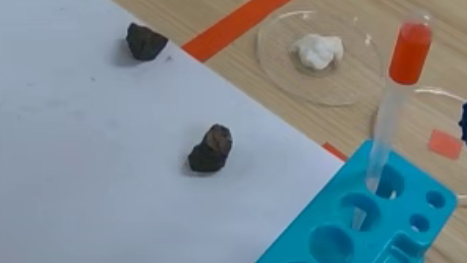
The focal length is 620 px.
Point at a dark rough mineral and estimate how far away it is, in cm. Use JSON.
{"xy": [209, 153], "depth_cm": 34.2}
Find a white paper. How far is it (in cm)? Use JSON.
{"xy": [95, 251], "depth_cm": 30.9}
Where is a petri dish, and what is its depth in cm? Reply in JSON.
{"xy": [349, 81], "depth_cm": 42.3}
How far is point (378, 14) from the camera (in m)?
0.479
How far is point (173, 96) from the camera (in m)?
0.385
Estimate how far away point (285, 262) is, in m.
0.242
